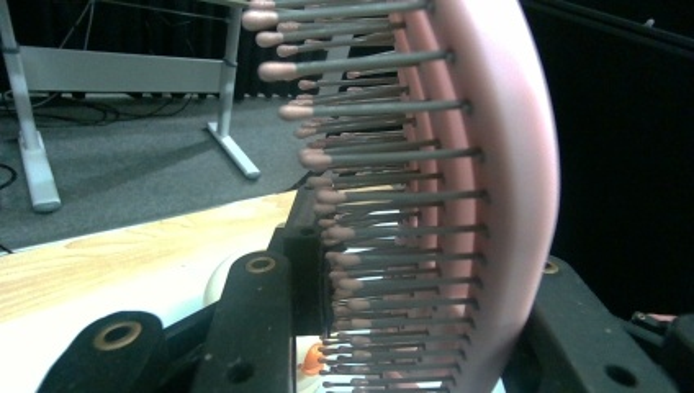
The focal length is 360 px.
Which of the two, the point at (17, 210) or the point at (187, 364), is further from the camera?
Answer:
The point at (17, 210)
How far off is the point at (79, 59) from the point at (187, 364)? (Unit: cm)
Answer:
162.7 cm
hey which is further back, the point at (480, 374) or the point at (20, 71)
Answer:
The point at (20, 71)
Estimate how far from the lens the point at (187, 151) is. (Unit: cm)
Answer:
164.5 cm
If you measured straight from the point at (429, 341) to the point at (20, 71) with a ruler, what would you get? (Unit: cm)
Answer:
162.5 cm
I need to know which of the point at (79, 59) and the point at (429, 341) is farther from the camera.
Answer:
The point at (79, 59)
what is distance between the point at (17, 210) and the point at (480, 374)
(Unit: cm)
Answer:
150.8 cm
